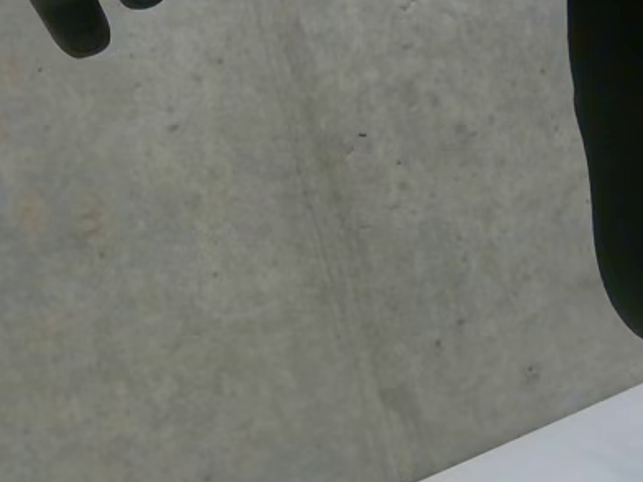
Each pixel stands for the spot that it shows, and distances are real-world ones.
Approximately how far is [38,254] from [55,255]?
0.016 meters

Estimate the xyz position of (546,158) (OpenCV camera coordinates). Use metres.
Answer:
(0.296, -0.108, 0.833)

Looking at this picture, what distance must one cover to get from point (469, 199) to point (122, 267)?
1.387ft

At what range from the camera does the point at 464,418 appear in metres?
0.817

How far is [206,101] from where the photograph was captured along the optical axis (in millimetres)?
727

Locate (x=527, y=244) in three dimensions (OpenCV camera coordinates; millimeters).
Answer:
(267, 4, 831)

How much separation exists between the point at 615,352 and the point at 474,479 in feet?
0.898

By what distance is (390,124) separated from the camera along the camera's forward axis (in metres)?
0.780

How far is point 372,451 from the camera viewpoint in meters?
0.790

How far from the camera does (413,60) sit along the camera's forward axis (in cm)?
78.4

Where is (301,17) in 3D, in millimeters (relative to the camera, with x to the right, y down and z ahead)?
(-23, -264, 749)

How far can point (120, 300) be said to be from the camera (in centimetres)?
71.4

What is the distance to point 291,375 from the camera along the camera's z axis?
2.501 feet

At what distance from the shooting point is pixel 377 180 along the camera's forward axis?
2.556 feet

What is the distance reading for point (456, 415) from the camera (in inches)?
32.07

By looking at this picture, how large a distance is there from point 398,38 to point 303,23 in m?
0.120

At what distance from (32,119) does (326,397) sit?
0.451 m

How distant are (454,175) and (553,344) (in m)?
0.262
